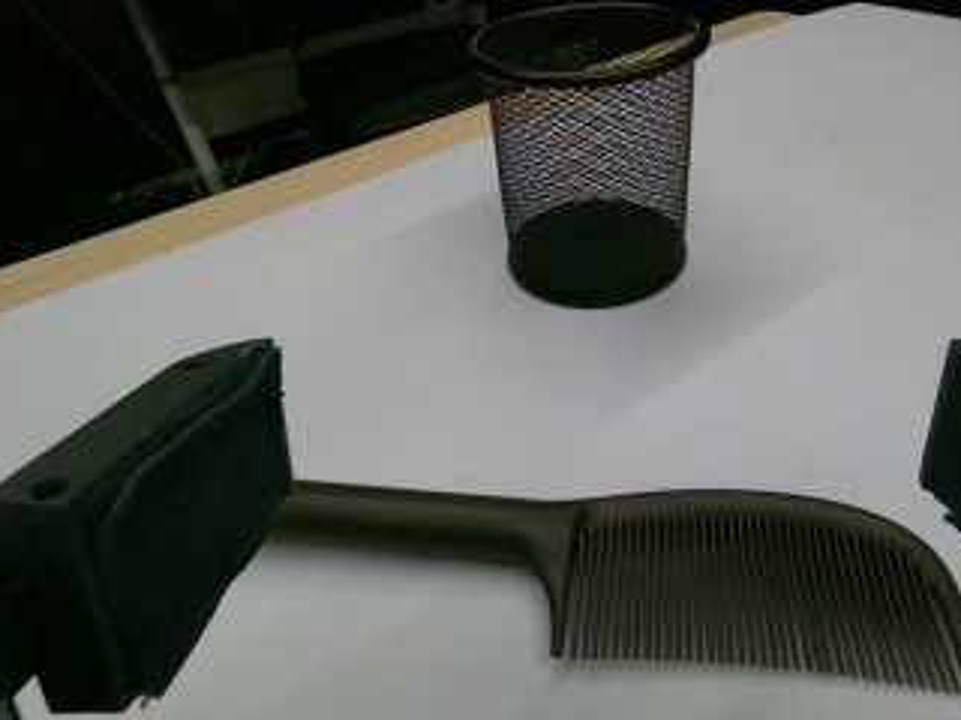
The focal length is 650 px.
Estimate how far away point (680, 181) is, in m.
0.26
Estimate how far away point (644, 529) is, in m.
0.19
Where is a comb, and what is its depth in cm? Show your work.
Pixel: (695, 577)
Edges: (625, 657), (639, 495)
Size in pixels = sqrt((639 - 625)**2 + (657 - 495)**2) = 163 px
Physical size ~ 4.5 cm
Depth = focal length * physical size / size in pixels = 650 * 4.5 / 163 = 17.9 cm
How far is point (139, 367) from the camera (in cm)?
27.0
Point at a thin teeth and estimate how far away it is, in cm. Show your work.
Pixel: (737, 586)
Edges: (570, 576), (938, 609)
Size in pixels = sqrt((938 - 570)**2 + (609 - 576)**2) = 369 px
Physical size ~ 9.7 cm
Depth = focal length * physical size / size in pixels = 650 * 9.7 / 369 = 17.1 cm
